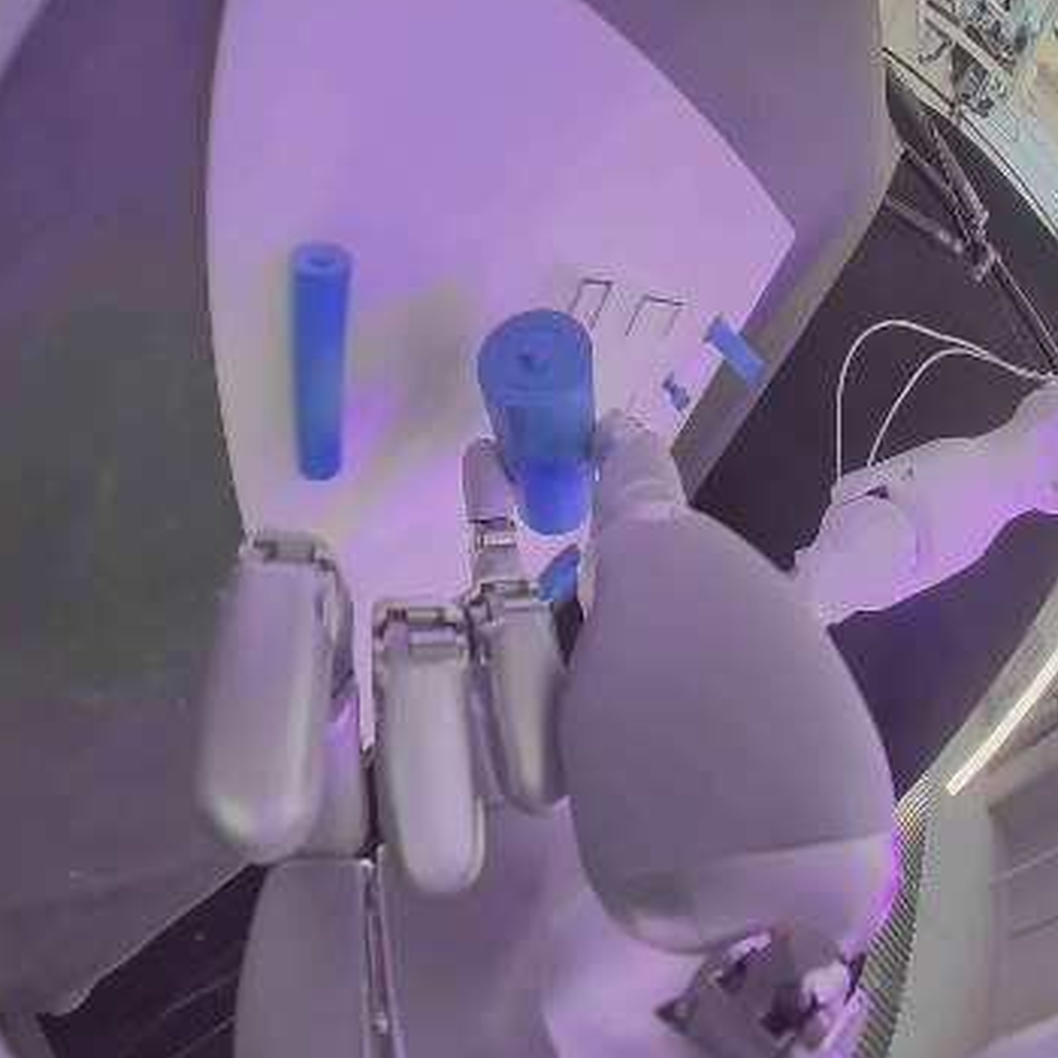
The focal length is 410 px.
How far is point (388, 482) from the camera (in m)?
0.142
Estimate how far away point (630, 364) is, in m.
0.199
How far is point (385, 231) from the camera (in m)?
0.084
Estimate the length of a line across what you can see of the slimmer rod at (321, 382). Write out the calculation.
True span: about 4.9 cm
Edge pixels: (321, 243), (321, 479)
Apparent span = 479 - 243 = 236 px
